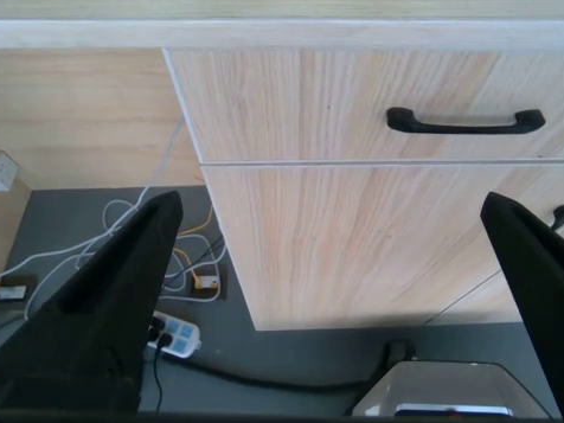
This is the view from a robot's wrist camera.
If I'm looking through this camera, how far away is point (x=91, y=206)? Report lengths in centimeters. 117.5
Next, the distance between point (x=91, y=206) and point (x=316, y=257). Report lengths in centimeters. 85.4
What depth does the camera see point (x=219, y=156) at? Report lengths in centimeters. 34.8
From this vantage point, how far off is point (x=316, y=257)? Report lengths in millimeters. 566
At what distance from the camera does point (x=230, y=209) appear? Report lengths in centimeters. 42.9
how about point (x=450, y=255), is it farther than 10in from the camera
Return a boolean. True
